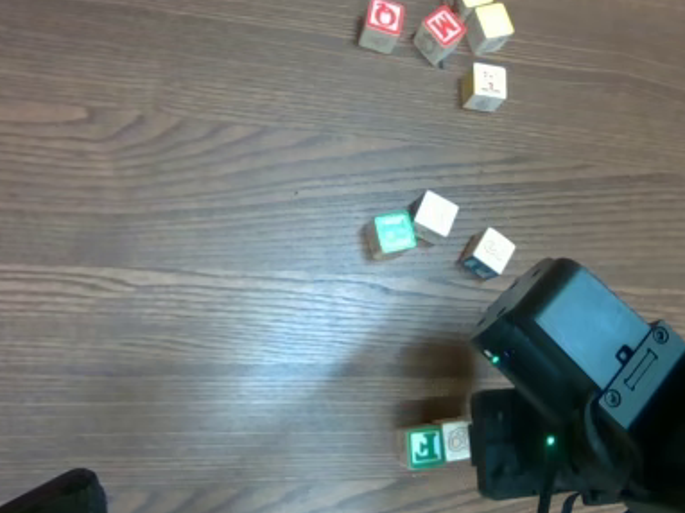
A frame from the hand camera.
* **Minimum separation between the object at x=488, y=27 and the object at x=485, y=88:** 2.7cm
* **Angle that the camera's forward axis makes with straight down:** 17 degrees
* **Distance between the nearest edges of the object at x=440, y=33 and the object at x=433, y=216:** 12.8cm
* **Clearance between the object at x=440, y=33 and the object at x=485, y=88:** 2.2cm
